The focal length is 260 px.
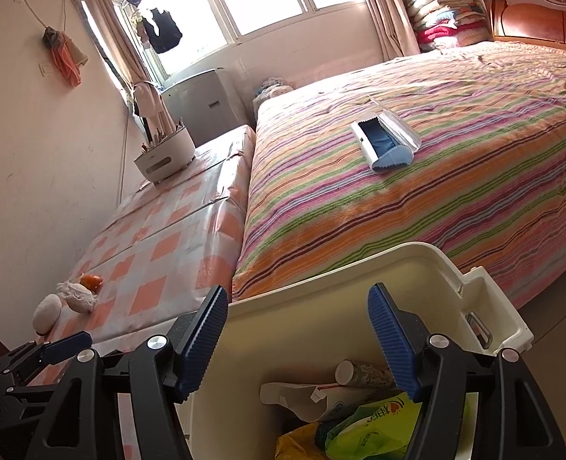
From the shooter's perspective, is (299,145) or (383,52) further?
(383,52)

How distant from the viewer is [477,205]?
0.24 metres

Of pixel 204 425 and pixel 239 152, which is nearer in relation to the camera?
pixel 204 425

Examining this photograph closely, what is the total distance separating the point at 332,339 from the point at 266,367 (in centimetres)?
7.7

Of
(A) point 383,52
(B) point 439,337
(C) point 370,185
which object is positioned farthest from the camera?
(A) point 383,52

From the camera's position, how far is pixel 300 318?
0.21m

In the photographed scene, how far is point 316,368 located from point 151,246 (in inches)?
13.57

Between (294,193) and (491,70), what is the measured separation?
79.3cm

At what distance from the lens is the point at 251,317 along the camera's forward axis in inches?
8.38

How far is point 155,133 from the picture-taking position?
157.6cm

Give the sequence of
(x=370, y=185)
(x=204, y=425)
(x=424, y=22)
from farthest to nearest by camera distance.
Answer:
(x=424, y=22) > (x=370, y=185) > (x=204, y=425)

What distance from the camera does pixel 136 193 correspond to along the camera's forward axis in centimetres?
90.0

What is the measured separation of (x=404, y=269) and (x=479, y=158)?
18.5 centimetres

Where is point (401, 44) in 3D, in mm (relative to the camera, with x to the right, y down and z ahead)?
(1129, -1800, 1899)

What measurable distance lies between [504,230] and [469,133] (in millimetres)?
139

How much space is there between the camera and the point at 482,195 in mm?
237

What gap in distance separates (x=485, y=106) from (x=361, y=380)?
1.513 feet

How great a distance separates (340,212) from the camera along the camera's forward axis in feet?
0.88

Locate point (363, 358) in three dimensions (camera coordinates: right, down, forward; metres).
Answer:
(0.076, 0.125, 0.226)

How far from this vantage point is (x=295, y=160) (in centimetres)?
42.6

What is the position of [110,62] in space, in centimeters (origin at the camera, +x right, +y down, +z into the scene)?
(-115.4, -108.2, 119.1)

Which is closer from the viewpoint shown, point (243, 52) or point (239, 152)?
point (239, 152)

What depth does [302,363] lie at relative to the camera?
0.777 feet
